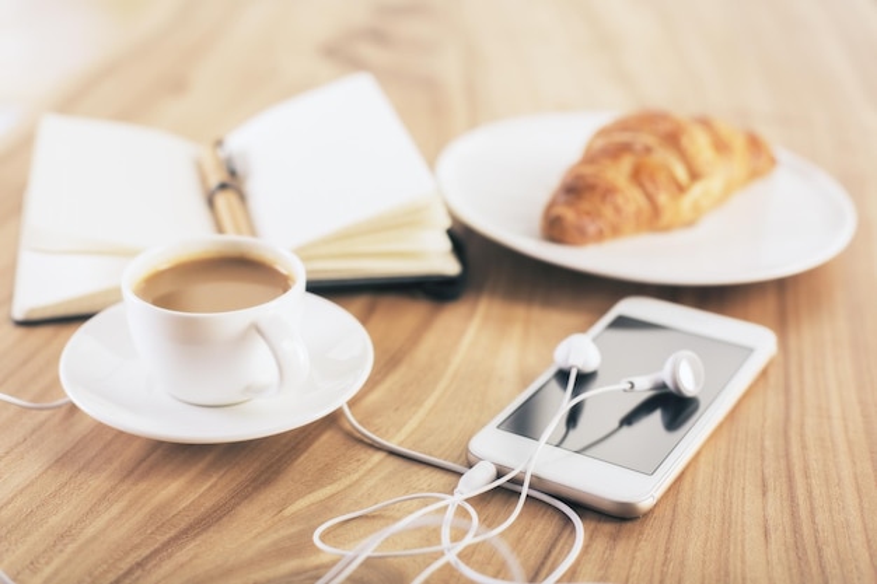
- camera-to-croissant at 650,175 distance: 900 millimetres
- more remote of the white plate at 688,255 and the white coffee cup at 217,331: the white plate
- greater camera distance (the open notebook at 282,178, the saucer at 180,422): the open notebook
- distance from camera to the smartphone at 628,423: 719 millimetres
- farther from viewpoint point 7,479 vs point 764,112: point 764,112
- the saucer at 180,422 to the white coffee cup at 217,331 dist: 42 millimetres
